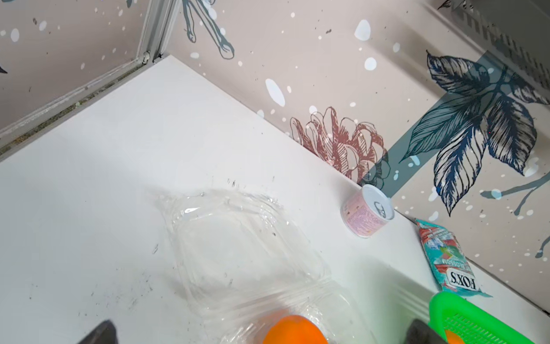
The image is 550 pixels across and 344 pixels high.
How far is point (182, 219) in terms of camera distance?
0.378 metres

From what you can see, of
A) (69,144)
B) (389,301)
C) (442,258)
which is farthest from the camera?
(442,258)

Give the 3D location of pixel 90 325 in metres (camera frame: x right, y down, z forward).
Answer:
(-0.169, 0.131, 0.260)

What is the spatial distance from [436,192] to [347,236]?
0.303 meters

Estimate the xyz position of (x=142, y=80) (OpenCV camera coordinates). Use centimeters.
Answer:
(-23.5, -15.2, 50.1)

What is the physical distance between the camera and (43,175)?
0.315 meters

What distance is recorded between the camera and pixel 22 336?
231mm

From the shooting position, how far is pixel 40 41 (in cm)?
35.0

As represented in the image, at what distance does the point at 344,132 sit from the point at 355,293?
0.329m

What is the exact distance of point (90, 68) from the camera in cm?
47.9

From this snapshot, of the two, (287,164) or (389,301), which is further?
(287,164)

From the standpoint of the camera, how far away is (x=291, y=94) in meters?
0.639

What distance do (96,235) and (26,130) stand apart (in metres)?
0.209

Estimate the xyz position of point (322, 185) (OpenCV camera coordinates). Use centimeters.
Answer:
(9.5, 2.5, 60.3)

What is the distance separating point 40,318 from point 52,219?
0.303 ft

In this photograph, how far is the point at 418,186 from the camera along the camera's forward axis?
70.9 cm

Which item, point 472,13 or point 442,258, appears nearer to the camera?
point 472,13

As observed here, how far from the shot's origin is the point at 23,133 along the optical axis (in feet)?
1.256

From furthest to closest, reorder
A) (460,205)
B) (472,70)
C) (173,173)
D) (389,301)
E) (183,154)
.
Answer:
(460,205) > (472,70) > (389,301) > (183,154) > (173,173)

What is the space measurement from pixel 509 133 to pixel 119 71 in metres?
0.781

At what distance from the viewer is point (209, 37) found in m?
0.600

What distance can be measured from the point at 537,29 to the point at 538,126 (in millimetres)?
315

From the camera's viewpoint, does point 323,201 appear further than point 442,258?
No
